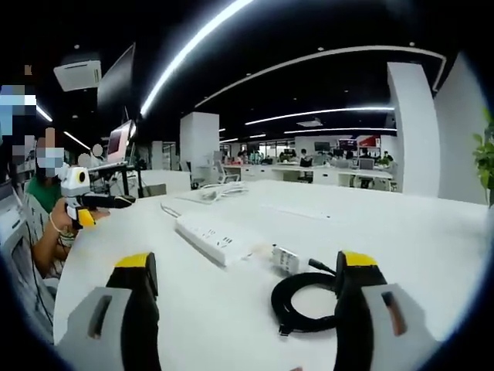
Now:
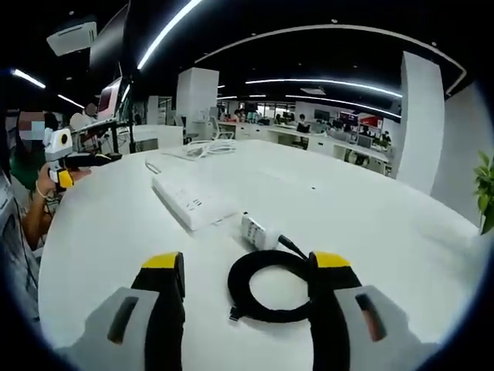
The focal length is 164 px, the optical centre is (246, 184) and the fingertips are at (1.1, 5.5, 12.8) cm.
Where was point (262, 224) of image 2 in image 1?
[292, 251]
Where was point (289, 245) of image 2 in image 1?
[320, 266]
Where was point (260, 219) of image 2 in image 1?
[290, 247]
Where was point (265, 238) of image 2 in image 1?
[299, 263]
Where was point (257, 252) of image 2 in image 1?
[292, 276]
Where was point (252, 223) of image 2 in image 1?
[283, 252]
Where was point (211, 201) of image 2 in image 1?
[238, 238]
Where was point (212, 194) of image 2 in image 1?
[237, 232]
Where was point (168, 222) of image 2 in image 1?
[199, 260]
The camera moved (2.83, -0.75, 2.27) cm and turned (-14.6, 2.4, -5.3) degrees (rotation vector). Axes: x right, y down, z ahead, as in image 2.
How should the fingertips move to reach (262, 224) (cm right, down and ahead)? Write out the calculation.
Same point in image 1: (292, 251)
Lens distortion: too large to triangulate
Depth ≈ 19.4 cm
Right of the camera ≈ 1.9 cm
Down from the camera ≈ 4.9 cm
From the fingertips = (right, down, depth) − fingertips = (1.9, 4.9, 19.4) − (1.1, 5.5, 12.8) = (0.8, -0.6, 6.6) cm
If I closed now, would that point be between the fingertips? no
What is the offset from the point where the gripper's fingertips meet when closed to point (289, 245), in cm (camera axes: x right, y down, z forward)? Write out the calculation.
Same point in image 1: (320, 266)
Lens distortion: too large to triangulate
Depth ≈ 18.4 cm
Right of the camera ≈ 5.3 cm
Down from the camera ≈ 7.4 cm
From the fingertips = (right, down, depth) − fingertips = (5.3, 7.4, 18.4) − (1.1, 5.5, 12.8) = (4.2, 1.9, 5.6) cm
If I closed now, would that point be between the fingertips? no
